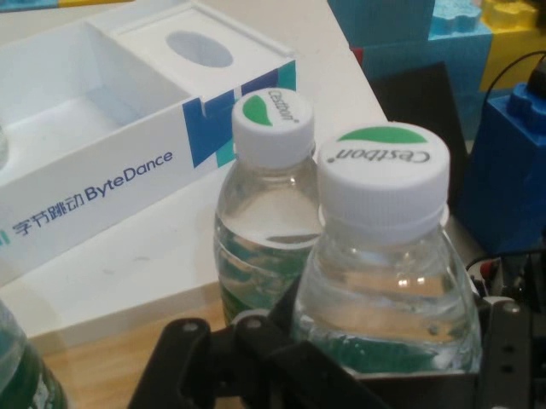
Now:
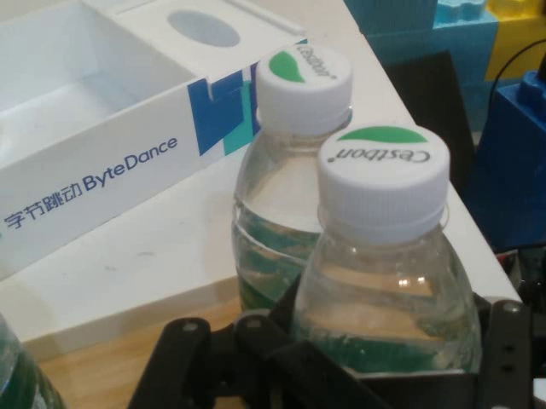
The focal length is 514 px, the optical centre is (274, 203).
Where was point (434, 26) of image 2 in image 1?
[429, 38]
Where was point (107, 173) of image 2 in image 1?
[107, 184]
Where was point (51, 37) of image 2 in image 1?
[57, 55]
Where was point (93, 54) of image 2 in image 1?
[96, 70]
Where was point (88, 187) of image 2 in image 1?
[89, 198]
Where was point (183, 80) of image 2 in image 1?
[179, 99]
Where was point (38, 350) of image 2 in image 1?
[43, 344]
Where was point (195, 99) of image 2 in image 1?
[190, 116]
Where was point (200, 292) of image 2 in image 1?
[190, 295]
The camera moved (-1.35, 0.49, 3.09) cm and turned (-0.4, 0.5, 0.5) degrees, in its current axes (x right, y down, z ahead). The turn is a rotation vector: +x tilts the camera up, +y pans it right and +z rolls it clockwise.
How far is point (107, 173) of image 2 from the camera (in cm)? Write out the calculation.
Same point in image 1: (107, 184)
Lens distortion: small
With the camera's turn undone = (107, 184) rotated by (0.4, -0.5, -0.5) degrees = (102, 182)
Shift in y = 182 - 173 = 9 px, too small to triangulate
Depth ~ 35.8 cm
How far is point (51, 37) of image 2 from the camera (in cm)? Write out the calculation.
Same point in image 1: (57, 55)
Lens distortion: small
With the camera's turn undone = (57, 55) rotated by (0.4, -0.5, -0.5) degrees = (50, 52)
Shift in y = 52 - 37 = 15 px
Pixels from centre = 52 - 203 = -151 px
Depth = (focal length * move down - pixels from centre * move ahead) / shift = (514 * 0.49 - (-151) * 3.09) / 15 = (251.86 - (-466.59)) / 15 = 718.45 / 15 = 47.9 cm
